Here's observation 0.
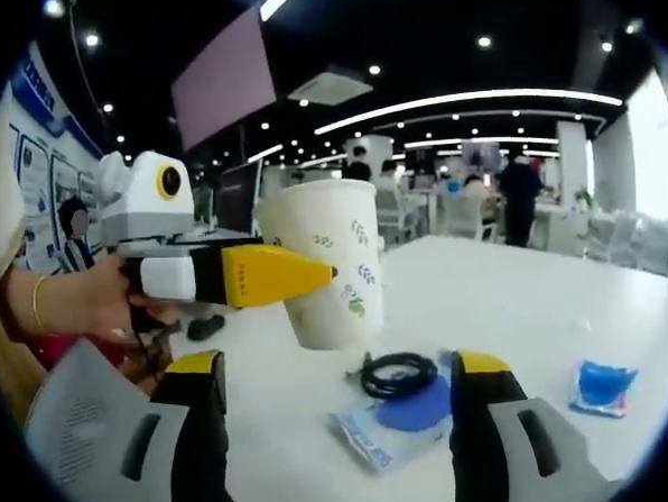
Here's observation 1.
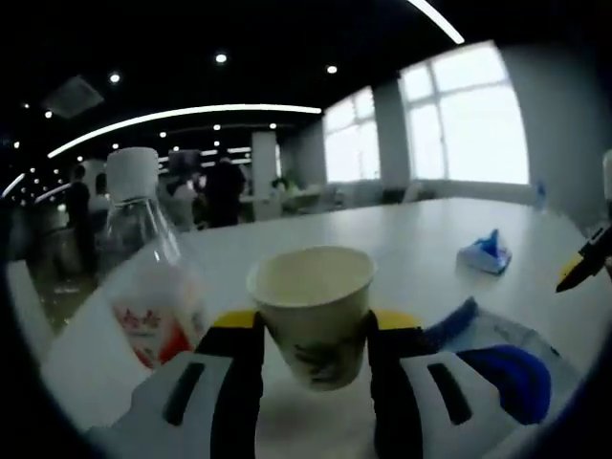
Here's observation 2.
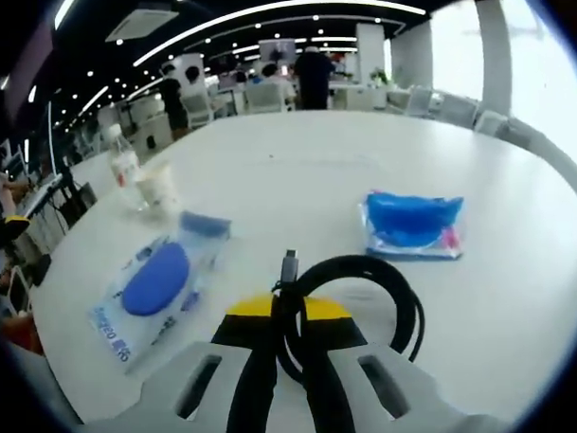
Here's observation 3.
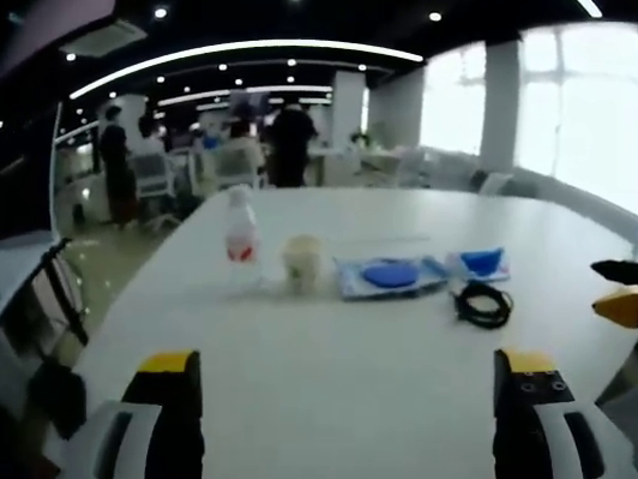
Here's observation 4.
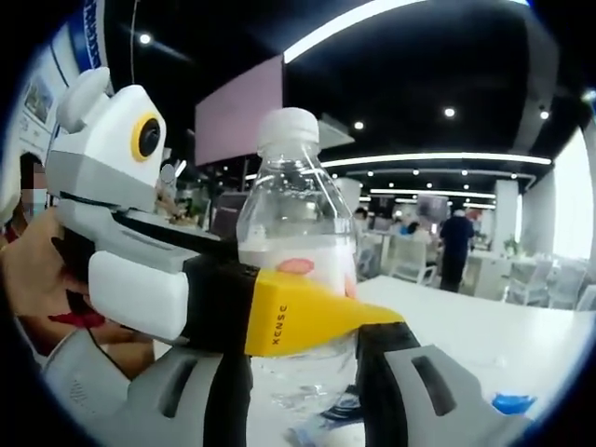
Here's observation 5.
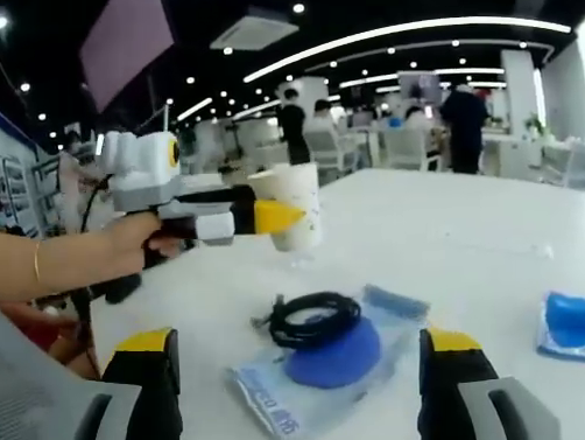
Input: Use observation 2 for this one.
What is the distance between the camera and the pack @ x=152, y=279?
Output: 185 millimeters
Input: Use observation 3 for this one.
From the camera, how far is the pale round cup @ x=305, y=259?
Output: 384 millimeters
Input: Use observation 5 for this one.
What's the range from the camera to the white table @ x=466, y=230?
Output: 419 millimeters
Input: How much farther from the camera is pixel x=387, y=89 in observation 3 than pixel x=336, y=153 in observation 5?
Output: 2350 millimeters
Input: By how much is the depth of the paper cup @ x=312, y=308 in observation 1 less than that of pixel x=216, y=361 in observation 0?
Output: 21 millimeters
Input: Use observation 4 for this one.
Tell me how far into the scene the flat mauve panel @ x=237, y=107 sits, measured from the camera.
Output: 625 millimeters
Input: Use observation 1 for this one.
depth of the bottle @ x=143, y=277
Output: 64 millimeters
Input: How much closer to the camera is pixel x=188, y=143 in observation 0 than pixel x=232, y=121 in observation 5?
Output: 4204 millimeters
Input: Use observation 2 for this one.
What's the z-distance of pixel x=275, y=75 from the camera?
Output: 2111 millimeters
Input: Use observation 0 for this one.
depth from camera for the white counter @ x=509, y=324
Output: 374 millimeters
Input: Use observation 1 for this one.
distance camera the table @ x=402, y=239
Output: 491 millimeters
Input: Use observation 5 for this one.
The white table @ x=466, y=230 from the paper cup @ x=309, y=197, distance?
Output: 391 millimeters
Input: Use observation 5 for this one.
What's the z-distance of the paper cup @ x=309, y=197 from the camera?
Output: 235 millimeters
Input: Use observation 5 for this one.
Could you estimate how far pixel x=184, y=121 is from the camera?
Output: 4723 millimeters
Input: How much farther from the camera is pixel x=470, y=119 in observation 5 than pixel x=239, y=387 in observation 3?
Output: 1586 millimeters
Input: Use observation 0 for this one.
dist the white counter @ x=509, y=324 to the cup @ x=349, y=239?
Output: 466 millimeters
